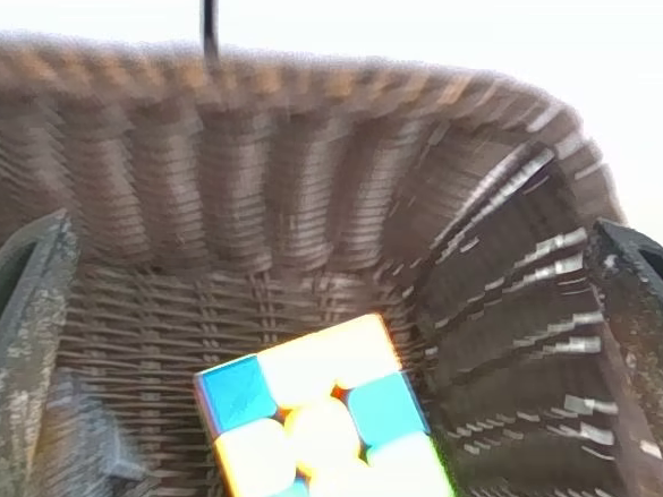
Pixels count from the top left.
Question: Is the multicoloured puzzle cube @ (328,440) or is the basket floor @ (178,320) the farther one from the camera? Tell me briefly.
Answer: Looks like the basket floor.

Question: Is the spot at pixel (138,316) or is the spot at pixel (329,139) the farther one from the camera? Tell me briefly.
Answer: Looks like the spot at pixel (138,316).

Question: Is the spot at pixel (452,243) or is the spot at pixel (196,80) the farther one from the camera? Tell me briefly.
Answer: Looks like the spot at pixel (452,243).

